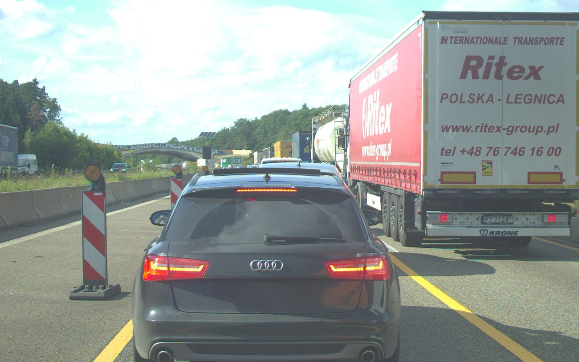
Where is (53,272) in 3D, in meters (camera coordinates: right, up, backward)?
(-3.27, -1.32, -14.42)

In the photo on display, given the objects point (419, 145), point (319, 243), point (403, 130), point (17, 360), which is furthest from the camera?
point (403, 130)

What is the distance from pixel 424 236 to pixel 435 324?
9.00 metres

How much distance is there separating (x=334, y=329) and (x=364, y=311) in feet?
0.73

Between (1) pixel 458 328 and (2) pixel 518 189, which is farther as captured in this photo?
(2) pixel 518 189

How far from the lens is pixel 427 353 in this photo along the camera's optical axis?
8.52 meters

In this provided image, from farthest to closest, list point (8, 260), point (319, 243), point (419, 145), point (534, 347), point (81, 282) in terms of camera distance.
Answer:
point (419, 145)
point (8, 260)
point (81, 282)
point (534, 347)
point (319, 243)

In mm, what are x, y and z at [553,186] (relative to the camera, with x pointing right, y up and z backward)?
(4188, -139, -16282)

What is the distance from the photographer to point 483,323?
32.7 feet

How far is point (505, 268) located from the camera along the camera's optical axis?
15780 mm

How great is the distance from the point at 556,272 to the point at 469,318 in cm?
495

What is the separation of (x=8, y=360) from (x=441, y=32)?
10.0 metres

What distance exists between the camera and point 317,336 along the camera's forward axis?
6341 mm

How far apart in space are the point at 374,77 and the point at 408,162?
6394mm

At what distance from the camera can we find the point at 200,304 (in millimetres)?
6444

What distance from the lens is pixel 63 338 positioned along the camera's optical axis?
9.12 metres

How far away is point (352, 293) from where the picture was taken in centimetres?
645

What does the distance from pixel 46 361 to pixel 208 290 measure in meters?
2.21

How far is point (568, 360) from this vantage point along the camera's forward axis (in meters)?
8.15

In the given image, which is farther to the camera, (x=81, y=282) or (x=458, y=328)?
(x=81, y=282)

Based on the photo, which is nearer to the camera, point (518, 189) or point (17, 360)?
point (17, 360)

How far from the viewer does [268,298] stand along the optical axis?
6459 millimetres

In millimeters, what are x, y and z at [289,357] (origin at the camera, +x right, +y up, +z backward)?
(10, -1099, -6335)
